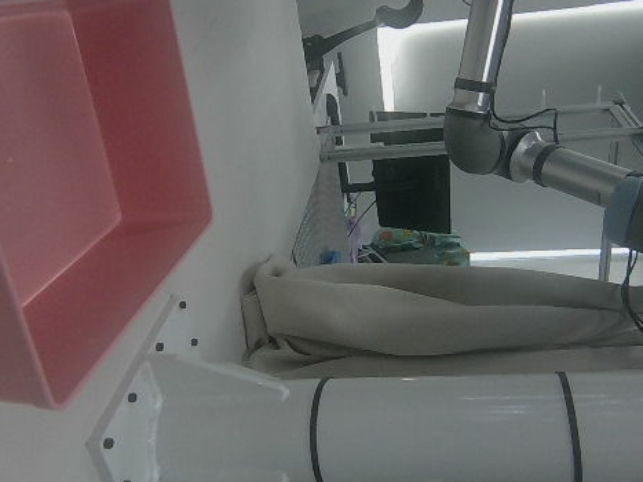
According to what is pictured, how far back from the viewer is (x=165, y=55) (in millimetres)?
615

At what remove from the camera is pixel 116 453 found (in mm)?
633

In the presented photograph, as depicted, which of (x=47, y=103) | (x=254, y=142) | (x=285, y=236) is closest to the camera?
(x=47, y=103)

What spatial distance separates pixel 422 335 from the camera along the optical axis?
1036mm

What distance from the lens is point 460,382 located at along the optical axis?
2.252 ft

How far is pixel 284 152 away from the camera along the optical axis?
1.456m

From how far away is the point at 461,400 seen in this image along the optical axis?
65.9cm

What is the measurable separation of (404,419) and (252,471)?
17.1 centimetres

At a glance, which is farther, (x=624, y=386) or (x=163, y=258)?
(x=624, y=386)

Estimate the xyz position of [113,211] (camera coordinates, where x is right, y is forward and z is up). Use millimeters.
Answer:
(-219, 673, 31)

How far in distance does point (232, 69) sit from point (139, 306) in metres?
0.694

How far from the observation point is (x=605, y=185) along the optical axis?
1.171 m

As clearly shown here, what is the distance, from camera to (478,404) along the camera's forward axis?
2.135ft

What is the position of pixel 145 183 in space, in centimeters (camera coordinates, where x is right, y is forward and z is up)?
(-18.5, 66.9, 6.0)

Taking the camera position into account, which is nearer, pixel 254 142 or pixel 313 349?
pixel 313 349

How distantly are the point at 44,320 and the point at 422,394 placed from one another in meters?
0.378

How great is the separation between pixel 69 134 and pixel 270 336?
58.4 cm

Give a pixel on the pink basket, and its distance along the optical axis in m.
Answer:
[101,281], 0.557 m
